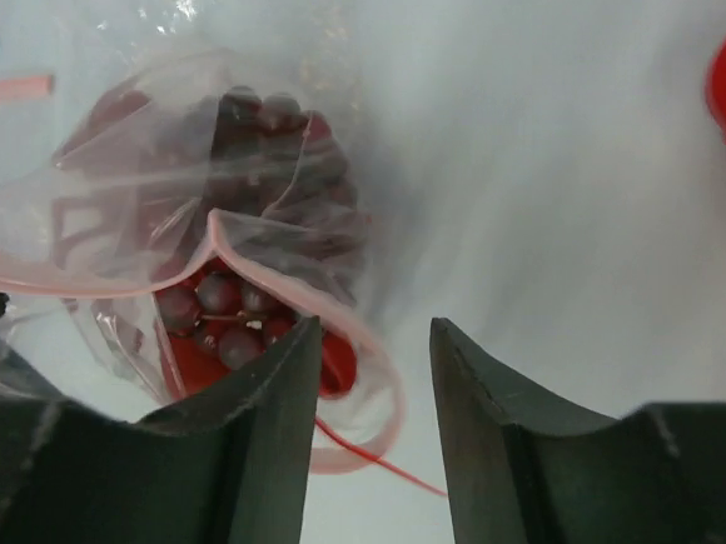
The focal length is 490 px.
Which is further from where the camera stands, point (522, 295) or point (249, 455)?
point (522, 295)

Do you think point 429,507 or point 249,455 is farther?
point 429,507

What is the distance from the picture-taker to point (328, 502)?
316 millimetres

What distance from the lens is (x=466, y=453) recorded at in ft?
0.36

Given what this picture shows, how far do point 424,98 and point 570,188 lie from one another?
9.7cm

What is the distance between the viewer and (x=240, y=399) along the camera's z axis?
2.90 inches

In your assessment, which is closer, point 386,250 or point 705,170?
point 705,170

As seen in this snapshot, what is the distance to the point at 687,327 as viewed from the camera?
0.22 meters

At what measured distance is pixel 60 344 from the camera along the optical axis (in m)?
0.44

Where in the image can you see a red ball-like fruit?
(337,363)

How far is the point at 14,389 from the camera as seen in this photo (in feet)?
1.48

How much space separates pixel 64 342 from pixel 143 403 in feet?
1.45

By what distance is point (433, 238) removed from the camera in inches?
10.96

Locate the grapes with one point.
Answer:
(222, 303)

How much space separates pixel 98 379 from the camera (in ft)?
1.40

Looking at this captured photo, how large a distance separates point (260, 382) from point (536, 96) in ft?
0.75

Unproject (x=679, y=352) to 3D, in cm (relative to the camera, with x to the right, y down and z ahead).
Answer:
(14.8, 3.8, 22.3)

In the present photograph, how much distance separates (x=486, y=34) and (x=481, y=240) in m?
0.11

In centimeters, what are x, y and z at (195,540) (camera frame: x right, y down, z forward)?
(-2.2, 3.6, 6.5)
